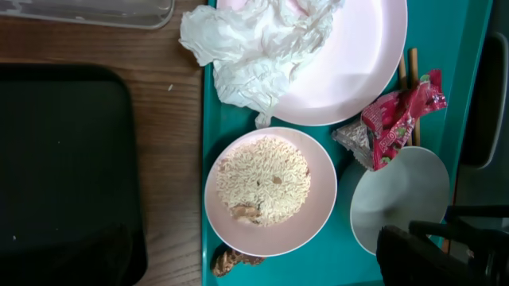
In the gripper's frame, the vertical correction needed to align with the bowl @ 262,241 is 5 in down.
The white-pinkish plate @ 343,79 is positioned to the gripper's right.
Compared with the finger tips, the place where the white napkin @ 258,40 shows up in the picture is higher.
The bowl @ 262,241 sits 6 in from the gripper's fingertips.
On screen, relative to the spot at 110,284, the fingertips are higher.
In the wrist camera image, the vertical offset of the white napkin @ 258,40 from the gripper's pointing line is 2 in up.
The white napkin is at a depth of 9 in.
